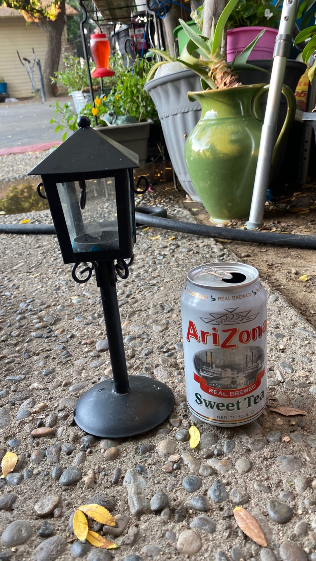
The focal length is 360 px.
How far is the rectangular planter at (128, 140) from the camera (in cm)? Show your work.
Endpoints: (96, 127), (143, 167)
Real size ≈ 17.8 cm
Size in pixels = √((143 - 96)² + (167 - 127)²) = 62 px
Distance = focal length × real size / size in pixels = 360 × 17.8 / 62 = 103.4 cm
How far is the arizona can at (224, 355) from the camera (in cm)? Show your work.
Endpoints: (225, 262), (225, 427)
Real size ≈ 11.4 cm
Size in pixels = 427 - 262 = 165 px
Distance = focal length × real size / size in pixels = 360 × 11.4 / 165 = 24.9 cm
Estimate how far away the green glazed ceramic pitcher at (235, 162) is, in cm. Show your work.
Endpoints: (240, 85), (239, 219)
Real size ≈ 24.2 cm
Size in pixels = √((240 - 239)² + (219 - 85)²) = 134 px
Distance = focal length × real size / size in pixels = 360 × 24.2 / 134 = 65.0 cm
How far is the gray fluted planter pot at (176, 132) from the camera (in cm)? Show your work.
Endpoints: (154, 74), (199, 202)
Real size ≈ 33.0 cm
Size in pixels = √((199 - 154)² + (202 - 74)²) = 136 px
Distance = focal length × real size / size in pixels = 360 × 33.0 / 136 = 87.4 cm
